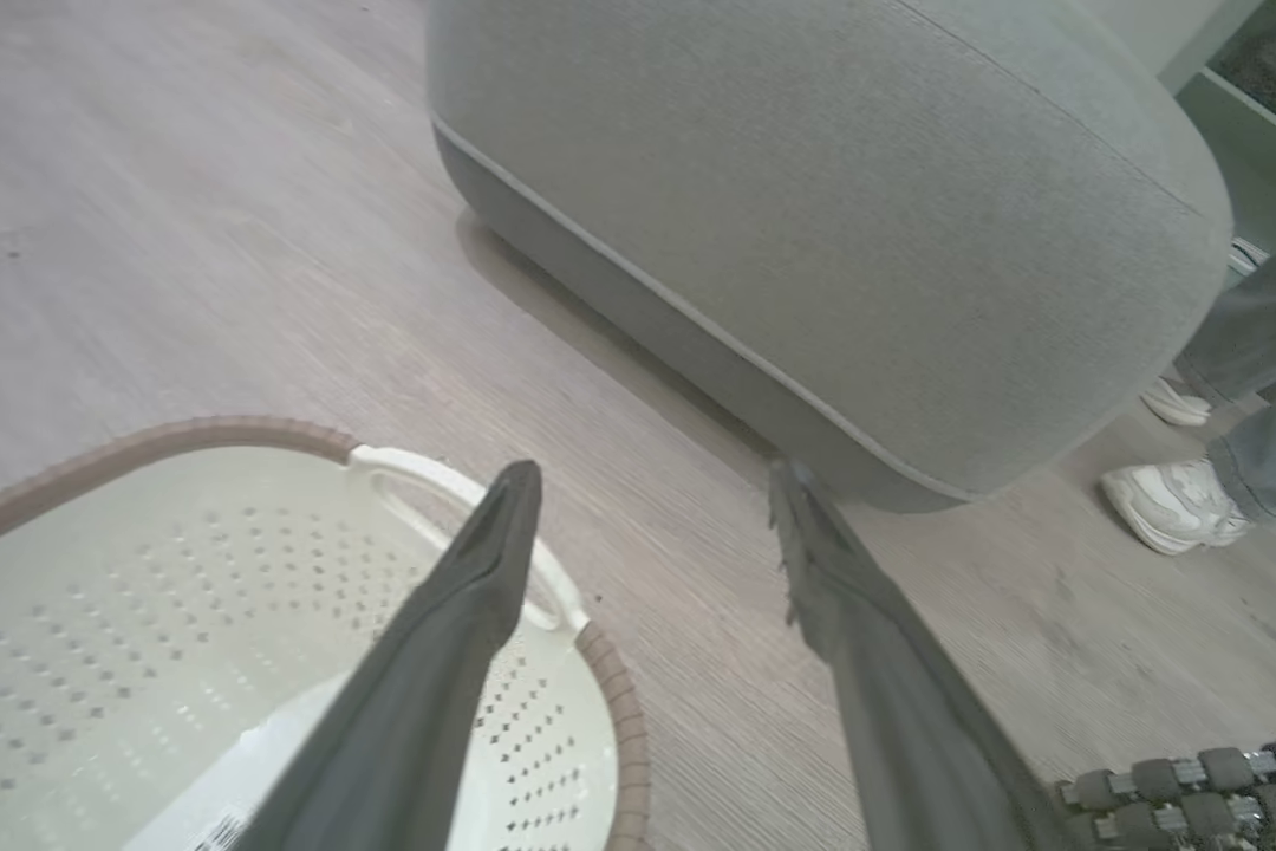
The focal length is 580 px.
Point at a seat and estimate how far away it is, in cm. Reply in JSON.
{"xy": [840, 238], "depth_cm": 35.9}
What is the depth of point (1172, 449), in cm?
90.5
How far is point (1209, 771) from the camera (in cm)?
29.6
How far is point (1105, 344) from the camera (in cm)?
32.7
